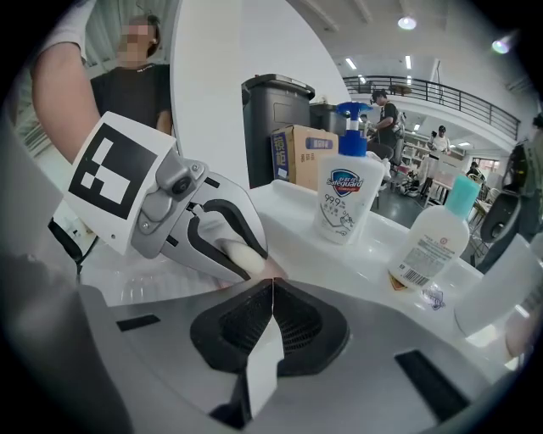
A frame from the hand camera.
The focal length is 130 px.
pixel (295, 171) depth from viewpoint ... 66.7 cm
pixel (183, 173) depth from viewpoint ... 8.2 cm
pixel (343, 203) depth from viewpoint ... 13.9 cm
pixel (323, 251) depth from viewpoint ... 16.7 cm
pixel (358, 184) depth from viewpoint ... 11.8 cm
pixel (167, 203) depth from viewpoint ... 8.8 cm
